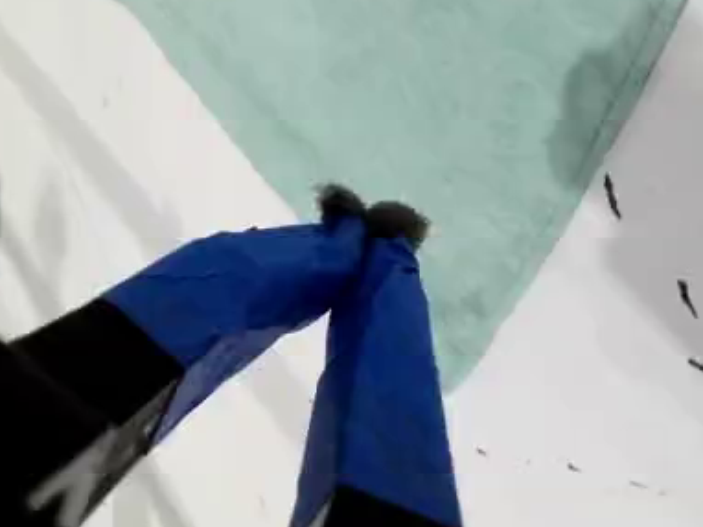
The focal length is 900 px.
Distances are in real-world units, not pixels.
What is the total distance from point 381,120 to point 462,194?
0.040m

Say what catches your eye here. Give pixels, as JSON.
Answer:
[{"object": "tshirt", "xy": [409, 21]}]

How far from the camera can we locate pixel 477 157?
260mm

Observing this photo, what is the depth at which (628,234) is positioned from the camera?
226mm

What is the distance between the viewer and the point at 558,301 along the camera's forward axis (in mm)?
246

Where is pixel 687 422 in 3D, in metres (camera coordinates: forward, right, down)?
(0.223, 0.083, 0.040)

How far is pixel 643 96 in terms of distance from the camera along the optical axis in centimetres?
21.6

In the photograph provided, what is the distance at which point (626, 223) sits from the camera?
0.742 feet

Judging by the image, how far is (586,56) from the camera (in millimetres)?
226

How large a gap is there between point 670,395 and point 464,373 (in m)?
0.068

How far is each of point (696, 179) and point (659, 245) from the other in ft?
0.062

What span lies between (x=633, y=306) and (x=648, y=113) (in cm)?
4.8

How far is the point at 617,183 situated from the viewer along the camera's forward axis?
22.6 cm

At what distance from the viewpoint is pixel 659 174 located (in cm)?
21.7

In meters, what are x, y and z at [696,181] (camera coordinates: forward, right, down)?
(0.210, 0.079, -0.019)
